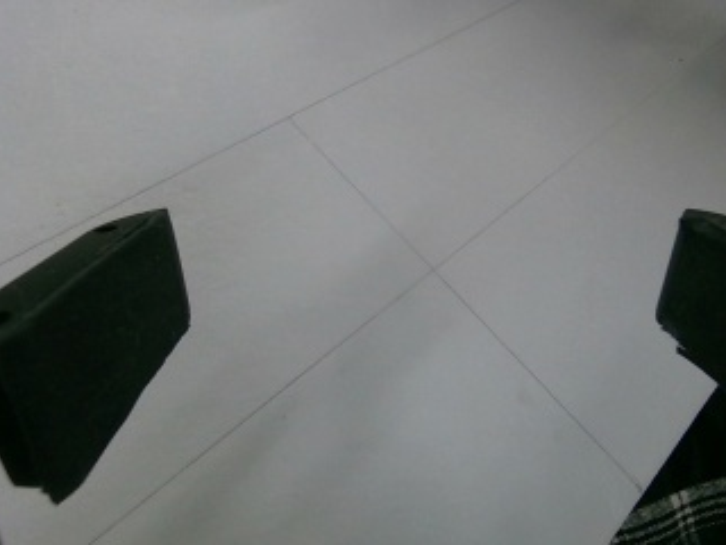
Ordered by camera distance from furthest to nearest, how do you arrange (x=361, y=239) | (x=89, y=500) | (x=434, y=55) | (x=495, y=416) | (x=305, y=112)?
(x=434, y=55), (x=305, y=112), (x=361, y=239), (x=495, y=416), (x=89, y=500)

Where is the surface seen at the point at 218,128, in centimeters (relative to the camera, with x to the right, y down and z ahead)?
(-6.0, -6.0, 20.9)

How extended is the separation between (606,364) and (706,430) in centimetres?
4.4

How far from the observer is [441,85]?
0.24 meters

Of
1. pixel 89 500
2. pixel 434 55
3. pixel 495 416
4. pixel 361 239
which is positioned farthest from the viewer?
pixel 434 55

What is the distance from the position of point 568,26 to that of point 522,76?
0.188ft

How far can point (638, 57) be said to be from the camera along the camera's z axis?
27.2 cm

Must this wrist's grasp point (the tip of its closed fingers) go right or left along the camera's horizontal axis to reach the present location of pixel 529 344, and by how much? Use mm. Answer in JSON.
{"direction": "right", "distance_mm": 54}

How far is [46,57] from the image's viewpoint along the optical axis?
212 mm

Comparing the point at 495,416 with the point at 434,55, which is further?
the point at 434,55

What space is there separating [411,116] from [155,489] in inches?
7.04

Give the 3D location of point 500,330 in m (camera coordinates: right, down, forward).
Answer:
(0.053, 0.022, 0.186)

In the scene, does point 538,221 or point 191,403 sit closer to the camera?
point 191,403

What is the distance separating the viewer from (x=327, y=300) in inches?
7.16

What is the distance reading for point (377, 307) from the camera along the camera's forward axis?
0.18m

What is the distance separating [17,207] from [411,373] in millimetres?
152

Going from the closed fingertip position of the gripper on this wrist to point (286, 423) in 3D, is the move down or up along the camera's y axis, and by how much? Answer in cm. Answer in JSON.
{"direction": "down", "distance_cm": 5.3}

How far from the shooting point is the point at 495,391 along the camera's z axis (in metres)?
0.17

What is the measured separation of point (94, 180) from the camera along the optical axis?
19.0 centimetres

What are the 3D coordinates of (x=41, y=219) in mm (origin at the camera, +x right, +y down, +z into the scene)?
(-114, -19, 180)

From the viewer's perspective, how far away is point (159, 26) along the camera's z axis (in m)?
0.23

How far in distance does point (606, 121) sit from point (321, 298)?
0.18 meters

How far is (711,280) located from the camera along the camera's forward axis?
8.0 cm

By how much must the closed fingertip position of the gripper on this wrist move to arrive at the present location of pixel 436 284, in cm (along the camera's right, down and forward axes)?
(1.9, 0.9, 8.4)

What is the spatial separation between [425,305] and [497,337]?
30mm

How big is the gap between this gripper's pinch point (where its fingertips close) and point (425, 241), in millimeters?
93

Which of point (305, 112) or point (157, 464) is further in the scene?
point (305, 112)
